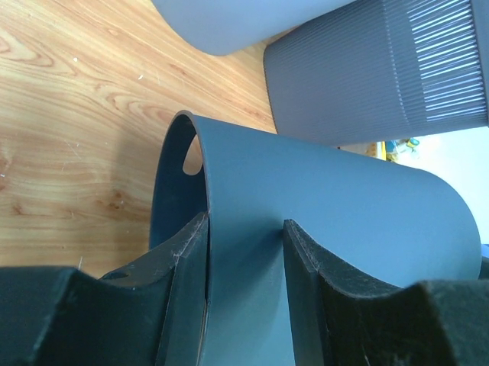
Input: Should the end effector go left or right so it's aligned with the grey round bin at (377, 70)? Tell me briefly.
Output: Right, judging by the image.
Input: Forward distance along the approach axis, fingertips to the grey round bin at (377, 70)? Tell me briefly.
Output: 0.280 m from the fingertips.
